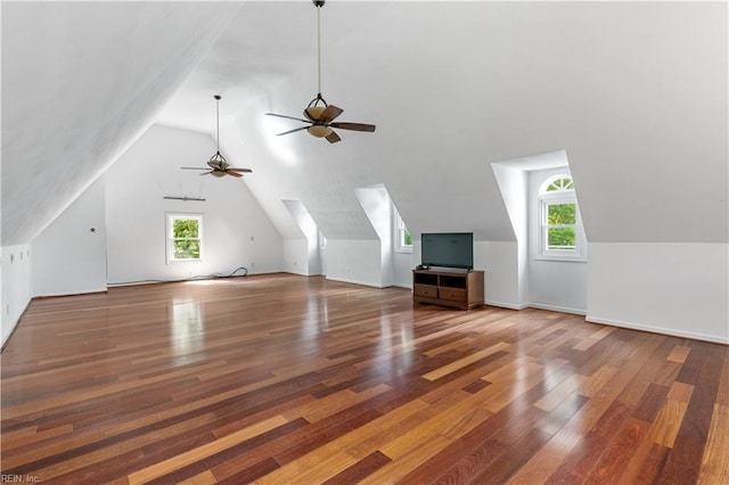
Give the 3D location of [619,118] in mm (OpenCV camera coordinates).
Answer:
(2605, -1265, 3656)

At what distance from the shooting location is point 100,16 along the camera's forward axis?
1.21 m

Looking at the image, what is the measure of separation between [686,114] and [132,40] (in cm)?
439

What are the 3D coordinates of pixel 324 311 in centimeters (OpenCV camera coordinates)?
(-65, 112, 579)

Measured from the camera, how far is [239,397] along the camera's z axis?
273 centimetres

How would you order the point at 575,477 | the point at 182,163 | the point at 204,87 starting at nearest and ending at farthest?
the point at 575,477, the point at 204,87, the point at 182,163

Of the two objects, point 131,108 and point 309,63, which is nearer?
point 131,108

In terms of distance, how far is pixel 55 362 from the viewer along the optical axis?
3.52m

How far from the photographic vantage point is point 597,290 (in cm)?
488

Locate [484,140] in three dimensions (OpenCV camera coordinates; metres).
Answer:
(1.61, -1.36, 4.77)

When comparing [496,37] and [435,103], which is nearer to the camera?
[496,37]

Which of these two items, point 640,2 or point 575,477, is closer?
point 575,477

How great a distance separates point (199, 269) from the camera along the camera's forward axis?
10.1 m

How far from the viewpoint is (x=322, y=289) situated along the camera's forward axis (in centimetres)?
807

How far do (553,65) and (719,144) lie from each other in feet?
5.58

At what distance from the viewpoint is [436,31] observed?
375cm

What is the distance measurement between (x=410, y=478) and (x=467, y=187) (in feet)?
14.8

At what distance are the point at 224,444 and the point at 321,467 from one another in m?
0.63

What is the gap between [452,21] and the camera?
3.58 metres

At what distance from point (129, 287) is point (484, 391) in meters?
8.71

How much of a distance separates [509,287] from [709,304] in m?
2.36

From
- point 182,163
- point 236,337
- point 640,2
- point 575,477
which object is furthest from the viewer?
point 182,163

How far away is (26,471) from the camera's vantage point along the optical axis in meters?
1.88
